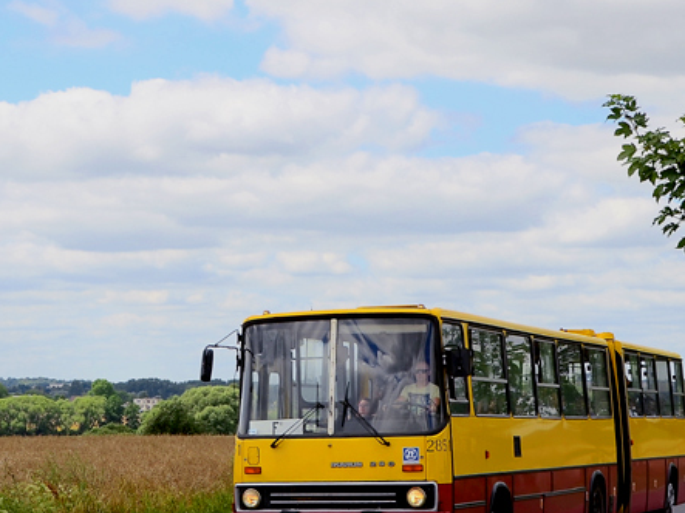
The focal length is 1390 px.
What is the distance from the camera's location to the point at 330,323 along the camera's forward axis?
15353 mm

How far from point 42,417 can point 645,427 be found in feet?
154

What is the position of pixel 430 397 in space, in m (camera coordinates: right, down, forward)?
(0.92, 1.51, 15.00)

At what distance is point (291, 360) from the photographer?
605 inches

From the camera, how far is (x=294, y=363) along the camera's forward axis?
50.4 feet

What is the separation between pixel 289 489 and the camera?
1495 centimetres

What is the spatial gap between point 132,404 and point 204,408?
743 inches

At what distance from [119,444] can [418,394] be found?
1951 cm

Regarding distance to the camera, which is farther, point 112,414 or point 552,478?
point 112,414

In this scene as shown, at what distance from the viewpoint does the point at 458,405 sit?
15.2 metres

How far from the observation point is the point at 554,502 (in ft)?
60.4

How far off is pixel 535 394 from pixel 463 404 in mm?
2936

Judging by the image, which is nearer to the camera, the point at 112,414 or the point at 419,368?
the point at 419,368

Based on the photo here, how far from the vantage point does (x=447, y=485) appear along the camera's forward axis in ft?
48.3

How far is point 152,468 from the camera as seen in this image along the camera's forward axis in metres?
22.2

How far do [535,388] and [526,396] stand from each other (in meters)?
0.48

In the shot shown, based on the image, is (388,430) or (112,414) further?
(112,414)

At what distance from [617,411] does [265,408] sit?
8493 millimetres

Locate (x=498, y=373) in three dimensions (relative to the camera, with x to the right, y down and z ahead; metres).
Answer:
(1.82, 1.38, 16.69)

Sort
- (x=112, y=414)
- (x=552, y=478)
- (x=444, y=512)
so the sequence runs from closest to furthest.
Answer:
(x=444, y=512) → (x=552, y=478) → (x=112, y=414)

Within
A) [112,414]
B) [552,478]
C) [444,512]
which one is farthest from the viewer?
[112,414]

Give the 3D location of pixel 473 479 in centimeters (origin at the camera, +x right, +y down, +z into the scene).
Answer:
(141, 243, 1539)

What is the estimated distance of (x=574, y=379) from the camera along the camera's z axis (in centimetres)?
1981
